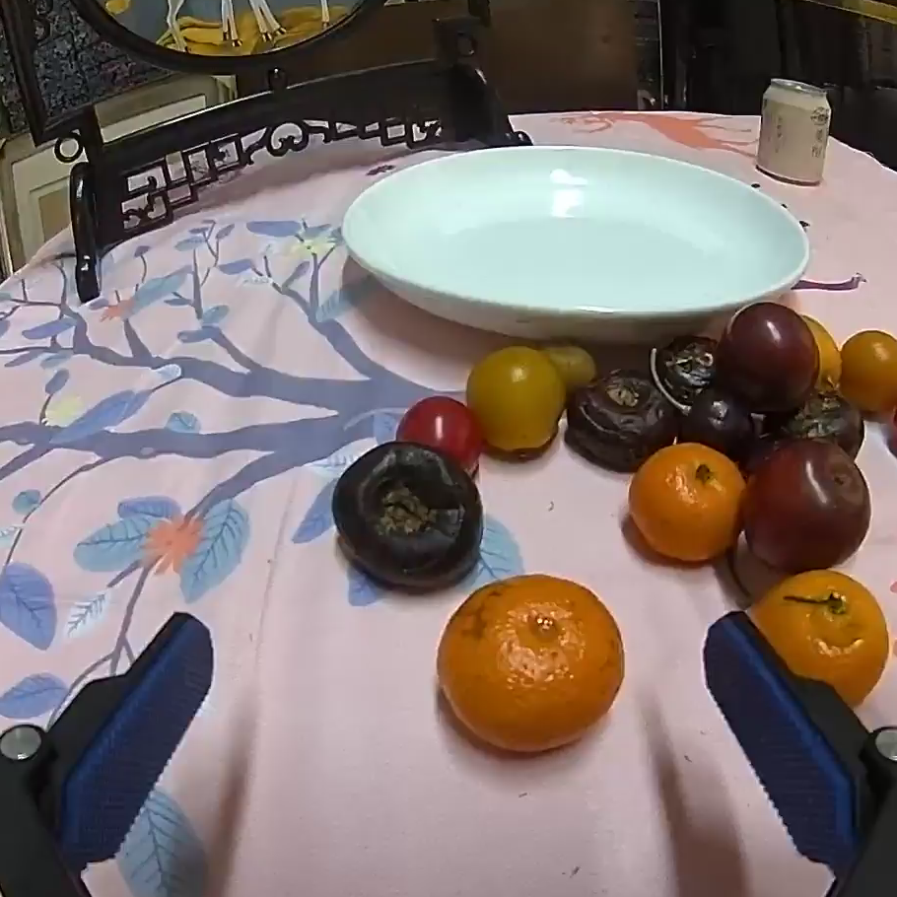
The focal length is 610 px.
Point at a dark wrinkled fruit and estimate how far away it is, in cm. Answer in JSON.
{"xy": [408, 514], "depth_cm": 17.7}
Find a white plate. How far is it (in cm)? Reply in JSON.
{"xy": [534, 242], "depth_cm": 34.1}
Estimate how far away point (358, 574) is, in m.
0.185
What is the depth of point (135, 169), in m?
0.408
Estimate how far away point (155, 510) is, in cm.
21.3
